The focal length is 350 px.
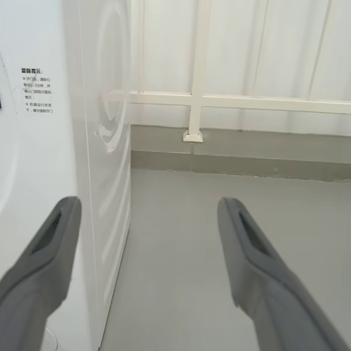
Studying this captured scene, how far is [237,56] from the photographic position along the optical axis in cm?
114.8

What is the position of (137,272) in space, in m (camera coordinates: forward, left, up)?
(0.764, 0.087, -0.211)

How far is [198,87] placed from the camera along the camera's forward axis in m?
1.116

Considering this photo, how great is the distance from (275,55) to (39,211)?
997mm

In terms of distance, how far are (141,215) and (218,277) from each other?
275mm

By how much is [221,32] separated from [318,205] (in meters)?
0.607

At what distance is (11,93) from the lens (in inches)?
13.25

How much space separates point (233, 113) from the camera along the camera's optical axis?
1277mm

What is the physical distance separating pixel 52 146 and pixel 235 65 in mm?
929

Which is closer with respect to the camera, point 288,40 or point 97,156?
point 97,156

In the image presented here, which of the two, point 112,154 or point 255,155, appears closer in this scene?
point 112,154

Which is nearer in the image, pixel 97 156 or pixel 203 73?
pixel 97 156

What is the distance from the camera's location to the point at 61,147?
36.3 centimetres

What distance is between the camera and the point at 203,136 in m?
1.264

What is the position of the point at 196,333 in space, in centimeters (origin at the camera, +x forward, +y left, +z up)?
(64.5, -3.3, -28.3)

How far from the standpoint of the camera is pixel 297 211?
1000 mm

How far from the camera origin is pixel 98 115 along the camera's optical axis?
1.473 feet

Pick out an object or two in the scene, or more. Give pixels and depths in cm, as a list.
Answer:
- white railing [322, 102]: 117.6 cm
